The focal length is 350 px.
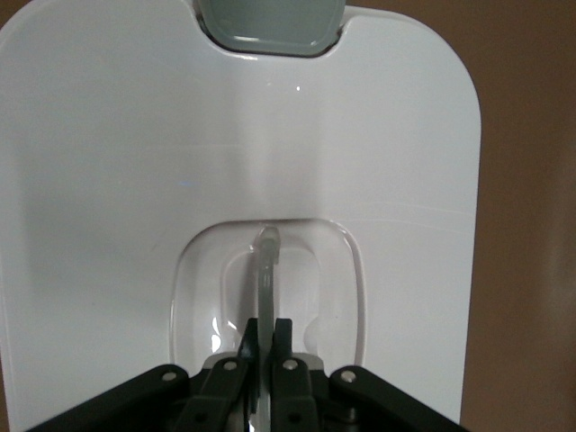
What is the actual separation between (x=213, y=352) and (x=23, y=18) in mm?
175

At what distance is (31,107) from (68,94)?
0.017 m

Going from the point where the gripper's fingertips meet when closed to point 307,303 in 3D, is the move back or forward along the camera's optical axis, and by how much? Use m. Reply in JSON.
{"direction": "forward", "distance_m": 0.032}

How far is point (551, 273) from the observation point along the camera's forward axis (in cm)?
41.6

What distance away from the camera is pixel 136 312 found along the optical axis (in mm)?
178

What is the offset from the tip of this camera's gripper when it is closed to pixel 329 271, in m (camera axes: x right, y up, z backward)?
(0.032, 0.033, -0.034)

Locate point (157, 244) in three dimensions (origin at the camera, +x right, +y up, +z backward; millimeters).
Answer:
(-67, -12, -175)

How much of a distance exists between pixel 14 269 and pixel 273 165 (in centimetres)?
13.0

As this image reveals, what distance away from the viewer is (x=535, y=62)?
0.367 meters

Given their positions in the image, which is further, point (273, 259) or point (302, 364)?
point (273, 259)

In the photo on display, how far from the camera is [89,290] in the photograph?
0.172 m

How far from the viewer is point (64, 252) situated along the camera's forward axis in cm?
16.6

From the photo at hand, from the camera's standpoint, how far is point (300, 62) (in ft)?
0.550

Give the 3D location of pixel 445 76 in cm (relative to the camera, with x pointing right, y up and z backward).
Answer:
(8.3, 7.7, -18.7)

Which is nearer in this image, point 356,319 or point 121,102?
point 121,102

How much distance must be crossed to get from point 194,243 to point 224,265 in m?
0.019

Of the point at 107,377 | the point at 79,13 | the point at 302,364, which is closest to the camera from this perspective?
the point at 302,364

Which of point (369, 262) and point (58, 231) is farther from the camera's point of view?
point (369, 262)

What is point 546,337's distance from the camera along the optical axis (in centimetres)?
43.2

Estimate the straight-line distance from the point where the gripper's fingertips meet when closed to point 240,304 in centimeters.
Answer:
3.2

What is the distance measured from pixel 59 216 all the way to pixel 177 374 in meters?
0.103

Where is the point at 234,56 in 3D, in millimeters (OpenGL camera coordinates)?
(-26, 75, -160)

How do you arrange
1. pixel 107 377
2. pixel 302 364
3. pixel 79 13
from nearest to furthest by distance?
pixel 302 364 → pixel 79 13 → pixel 107 377

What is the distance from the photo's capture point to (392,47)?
177 millimetres

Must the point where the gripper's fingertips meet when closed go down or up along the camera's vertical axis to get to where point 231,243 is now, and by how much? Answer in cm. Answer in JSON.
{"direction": "up", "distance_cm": 5.0}

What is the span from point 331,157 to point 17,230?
0.154 meters

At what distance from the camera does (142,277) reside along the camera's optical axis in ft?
0.579
